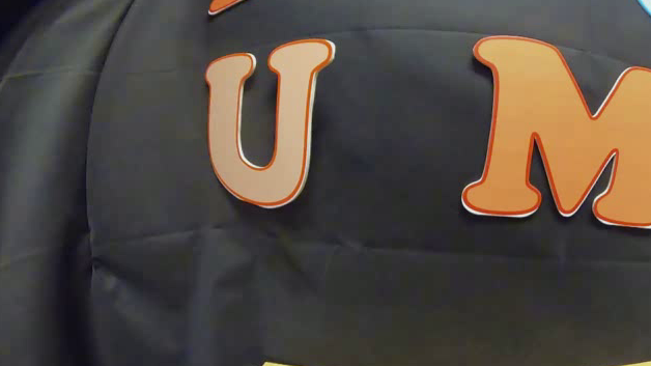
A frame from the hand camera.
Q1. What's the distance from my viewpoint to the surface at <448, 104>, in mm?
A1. Close to 459 millimetres.

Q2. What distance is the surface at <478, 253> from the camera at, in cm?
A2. Depth: 48.0 centimetres.

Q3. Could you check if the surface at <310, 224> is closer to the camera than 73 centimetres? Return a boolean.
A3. True

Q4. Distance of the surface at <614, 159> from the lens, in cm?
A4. The depth is 37.1 centimetres.

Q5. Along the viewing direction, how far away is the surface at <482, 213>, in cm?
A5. About 46.1 centimetres from the camera.

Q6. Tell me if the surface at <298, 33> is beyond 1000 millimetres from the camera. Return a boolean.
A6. False

